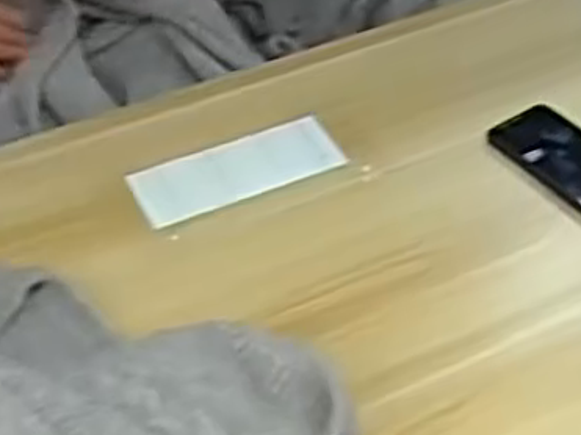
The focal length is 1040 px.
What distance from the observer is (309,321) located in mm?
827

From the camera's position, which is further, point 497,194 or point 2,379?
point 497,194

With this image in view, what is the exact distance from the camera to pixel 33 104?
1.094 m

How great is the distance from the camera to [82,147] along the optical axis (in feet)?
3.126

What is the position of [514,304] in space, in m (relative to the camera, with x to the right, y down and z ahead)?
(0.181, 0.070, 0.839)

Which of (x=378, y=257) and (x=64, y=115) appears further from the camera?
(x=64, y=115)

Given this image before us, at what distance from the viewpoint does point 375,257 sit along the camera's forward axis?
34.91 inches

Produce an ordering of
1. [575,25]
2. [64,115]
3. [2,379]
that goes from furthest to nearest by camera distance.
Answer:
[64,115]
[575,25]
[2,379]

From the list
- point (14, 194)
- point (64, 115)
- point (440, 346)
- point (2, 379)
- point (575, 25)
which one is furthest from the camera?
point (64, 115)

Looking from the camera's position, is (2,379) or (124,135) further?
(124,135)

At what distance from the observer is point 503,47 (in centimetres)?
100.4

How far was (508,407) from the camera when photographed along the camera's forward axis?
777mm

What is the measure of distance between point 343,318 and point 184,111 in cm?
27.8

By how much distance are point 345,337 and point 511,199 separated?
8.19 inches

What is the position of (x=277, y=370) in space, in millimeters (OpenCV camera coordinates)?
(-8, 98, 664)

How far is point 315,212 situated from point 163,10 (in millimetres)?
431

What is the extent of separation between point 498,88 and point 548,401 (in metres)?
0.331

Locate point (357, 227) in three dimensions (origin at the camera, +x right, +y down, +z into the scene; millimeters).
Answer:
(59, 9, 905)

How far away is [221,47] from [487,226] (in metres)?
0.482

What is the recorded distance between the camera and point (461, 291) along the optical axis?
849 millimetres

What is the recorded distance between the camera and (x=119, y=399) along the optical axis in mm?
605

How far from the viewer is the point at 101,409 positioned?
59.3 centimetres

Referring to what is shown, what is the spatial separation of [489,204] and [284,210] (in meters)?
0.179
